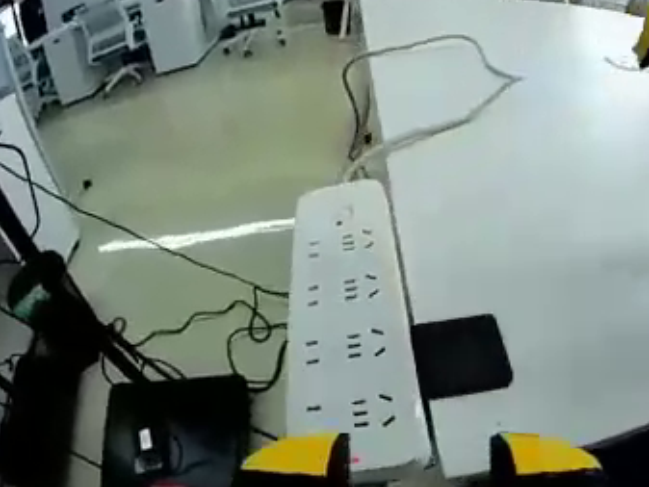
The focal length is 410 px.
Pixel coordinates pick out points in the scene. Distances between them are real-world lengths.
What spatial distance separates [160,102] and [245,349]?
91.62 inches

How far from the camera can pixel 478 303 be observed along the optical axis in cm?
24.8

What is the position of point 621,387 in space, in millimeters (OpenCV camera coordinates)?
(172, 89, 181)

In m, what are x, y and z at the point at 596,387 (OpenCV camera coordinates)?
(0.155, 0.087, 0.187)

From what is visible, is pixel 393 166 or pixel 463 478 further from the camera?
pixel 393 166

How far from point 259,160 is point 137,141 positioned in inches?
40.23

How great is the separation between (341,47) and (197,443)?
3.044 metres

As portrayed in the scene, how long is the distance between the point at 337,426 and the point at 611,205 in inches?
11.60

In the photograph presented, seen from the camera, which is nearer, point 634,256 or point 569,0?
point 634,256

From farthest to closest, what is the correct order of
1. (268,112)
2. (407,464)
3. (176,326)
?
1. (268,112)
2. (176,326)
3. (407,464)

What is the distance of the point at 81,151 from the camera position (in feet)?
7.922

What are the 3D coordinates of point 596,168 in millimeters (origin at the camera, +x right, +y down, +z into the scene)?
(265, -77, 330)

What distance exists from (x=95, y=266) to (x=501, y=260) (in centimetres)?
167.4

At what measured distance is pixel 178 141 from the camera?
86.28 inches

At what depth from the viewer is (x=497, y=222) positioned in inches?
11.70

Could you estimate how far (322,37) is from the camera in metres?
3.363

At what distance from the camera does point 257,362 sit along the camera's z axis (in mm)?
1098

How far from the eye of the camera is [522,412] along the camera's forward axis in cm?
18.9

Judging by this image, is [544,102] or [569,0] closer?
[544,102]

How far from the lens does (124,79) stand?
3488 mm

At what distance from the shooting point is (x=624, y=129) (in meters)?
0.381

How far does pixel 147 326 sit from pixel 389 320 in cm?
122.7

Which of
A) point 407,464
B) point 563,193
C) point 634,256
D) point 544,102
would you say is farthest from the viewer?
point 544,102
